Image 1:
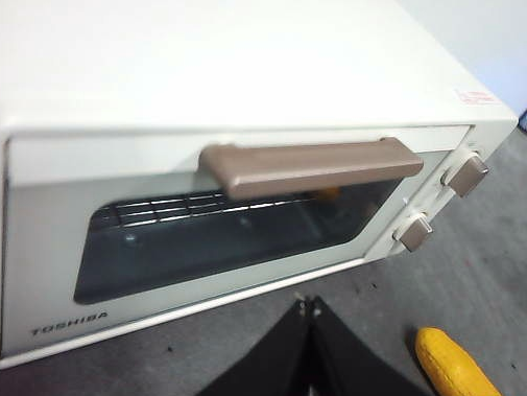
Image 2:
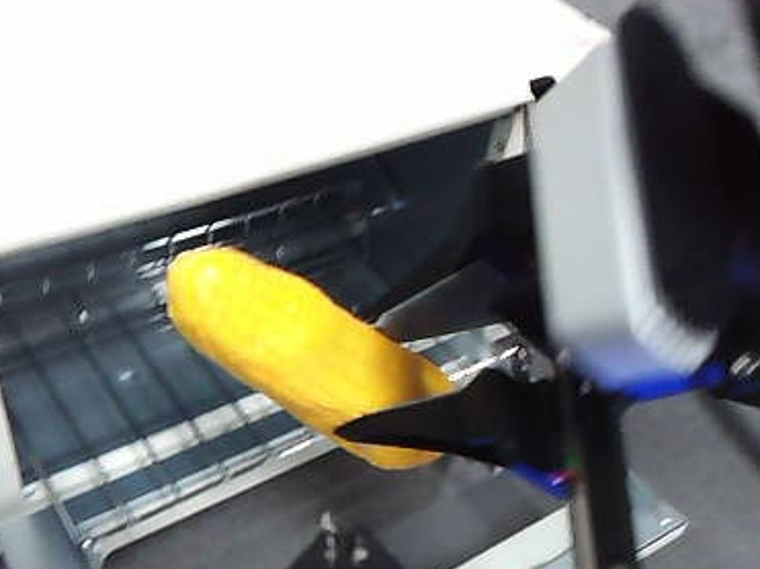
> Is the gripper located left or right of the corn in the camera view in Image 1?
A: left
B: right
A
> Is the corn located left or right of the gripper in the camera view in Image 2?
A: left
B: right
A
